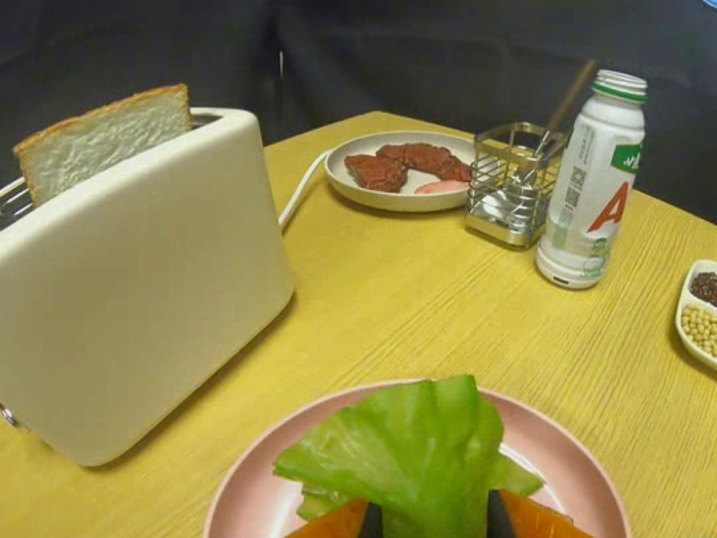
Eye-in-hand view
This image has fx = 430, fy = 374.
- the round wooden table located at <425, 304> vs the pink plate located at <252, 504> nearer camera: The pink plate
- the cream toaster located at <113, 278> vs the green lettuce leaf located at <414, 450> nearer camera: The green lettuce leaf
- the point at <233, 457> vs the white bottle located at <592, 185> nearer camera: The point at <233, 457>
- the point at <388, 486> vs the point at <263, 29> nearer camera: The point at <388, 486>
